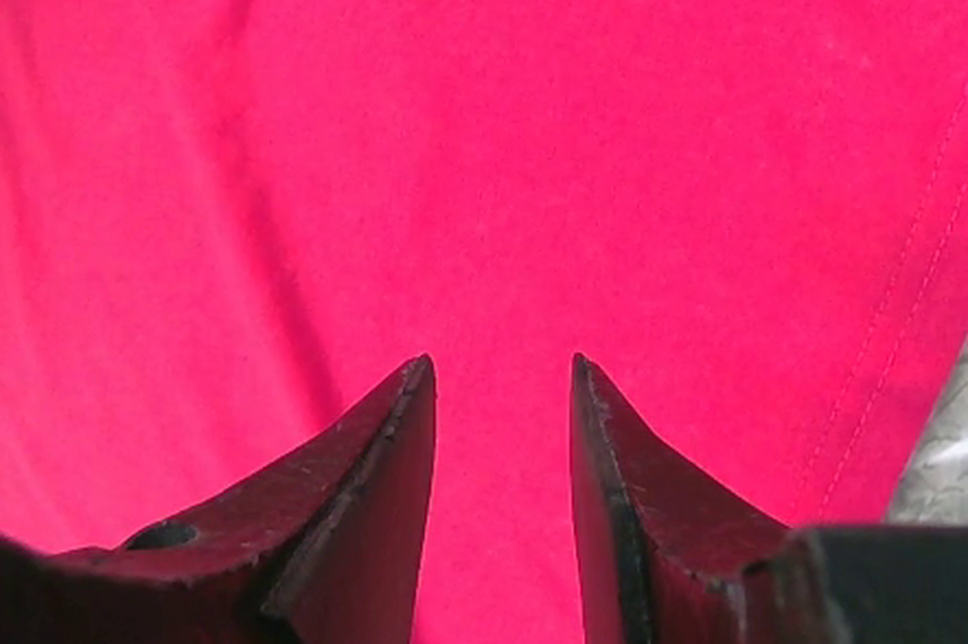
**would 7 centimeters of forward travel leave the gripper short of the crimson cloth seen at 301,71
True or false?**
True

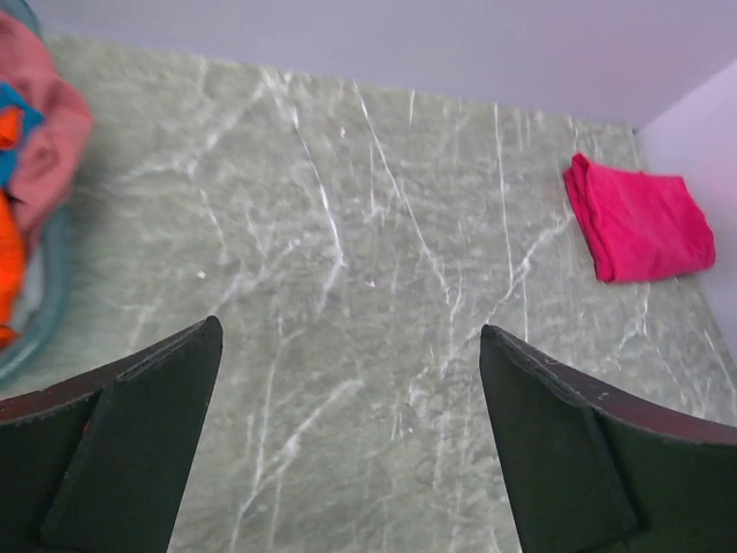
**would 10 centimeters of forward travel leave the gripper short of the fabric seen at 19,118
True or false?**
True

